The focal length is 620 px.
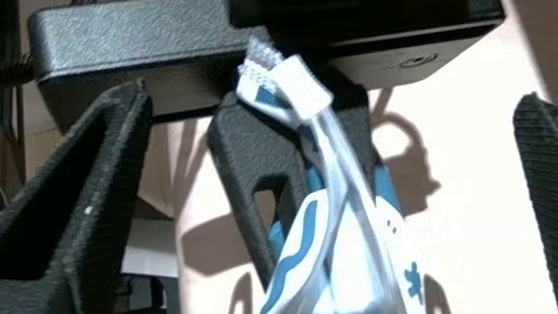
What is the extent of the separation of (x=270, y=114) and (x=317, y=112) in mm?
16

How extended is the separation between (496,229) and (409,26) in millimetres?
174

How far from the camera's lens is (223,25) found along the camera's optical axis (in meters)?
0.151

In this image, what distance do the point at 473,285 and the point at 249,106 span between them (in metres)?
0.190

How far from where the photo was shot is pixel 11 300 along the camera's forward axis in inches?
2.95

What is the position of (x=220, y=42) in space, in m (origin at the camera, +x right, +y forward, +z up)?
(-0.014, 0.150, 0.028)

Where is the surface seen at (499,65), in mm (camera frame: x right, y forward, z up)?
(122, 337, 51)

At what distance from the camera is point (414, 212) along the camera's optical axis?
0.314 meters

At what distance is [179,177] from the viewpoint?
339 millimetres

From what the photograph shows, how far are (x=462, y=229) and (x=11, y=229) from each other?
0.258 metres

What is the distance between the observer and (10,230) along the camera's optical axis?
8.4 centimetres

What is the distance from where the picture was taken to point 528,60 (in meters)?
0.336

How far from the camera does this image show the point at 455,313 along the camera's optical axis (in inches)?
11.57

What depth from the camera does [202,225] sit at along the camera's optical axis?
0.329m

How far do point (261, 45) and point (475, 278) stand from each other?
0.198 meters

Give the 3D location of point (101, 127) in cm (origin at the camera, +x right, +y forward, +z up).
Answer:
(-3.0, 10.3, 0.5)

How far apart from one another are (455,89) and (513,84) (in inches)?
1.23

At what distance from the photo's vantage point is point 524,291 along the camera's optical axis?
0.293m
